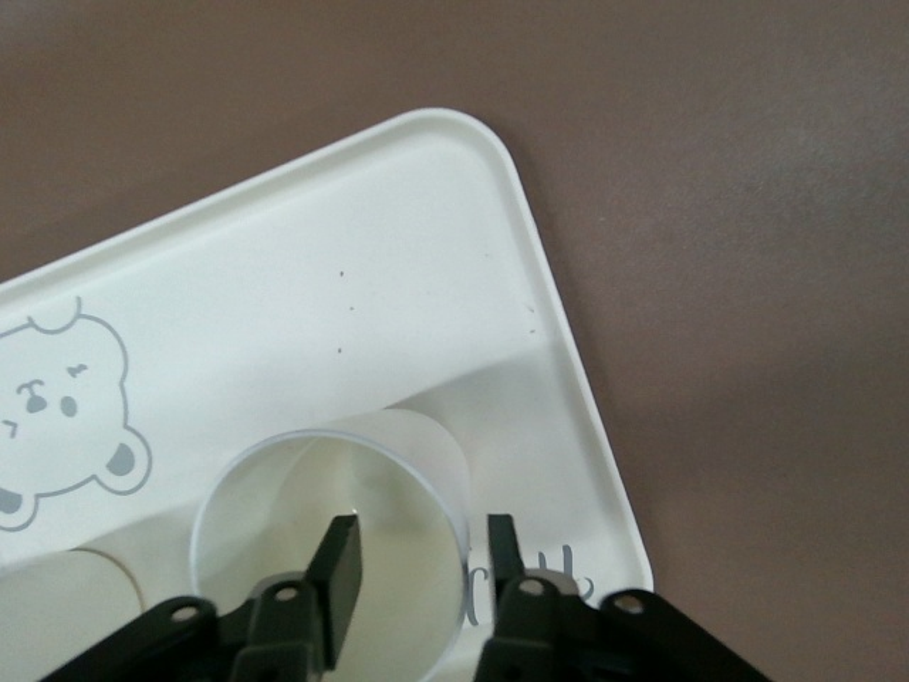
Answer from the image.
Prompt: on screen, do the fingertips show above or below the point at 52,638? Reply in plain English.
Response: In the picture, the fingertips are above the point at 52,638.

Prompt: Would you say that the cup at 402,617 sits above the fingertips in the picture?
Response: No.

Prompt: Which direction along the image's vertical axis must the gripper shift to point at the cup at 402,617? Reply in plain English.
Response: Down from the camera's view.

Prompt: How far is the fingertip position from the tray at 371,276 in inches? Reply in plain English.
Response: Distance is 4.2 inches.

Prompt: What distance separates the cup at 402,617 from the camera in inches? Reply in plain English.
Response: 6.7 inches.

